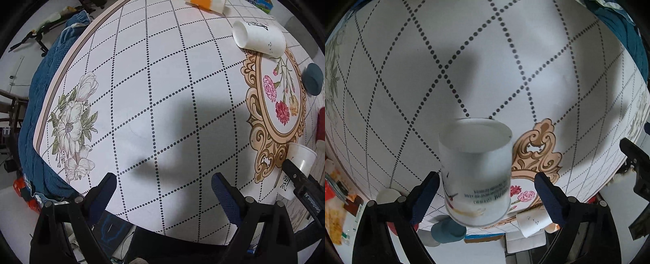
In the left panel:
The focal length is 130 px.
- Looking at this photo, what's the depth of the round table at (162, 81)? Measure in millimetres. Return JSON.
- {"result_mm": 158}
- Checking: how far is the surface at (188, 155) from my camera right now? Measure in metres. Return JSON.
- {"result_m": 0.159}
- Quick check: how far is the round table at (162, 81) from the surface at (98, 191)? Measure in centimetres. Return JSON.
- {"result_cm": 15.0}
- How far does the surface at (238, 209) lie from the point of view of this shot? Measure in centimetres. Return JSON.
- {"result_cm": 5.9}
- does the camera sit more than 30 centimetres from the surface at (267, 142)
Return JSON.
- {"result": false}
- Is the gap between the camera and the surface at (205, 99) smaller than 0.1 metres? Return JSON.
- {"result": false}
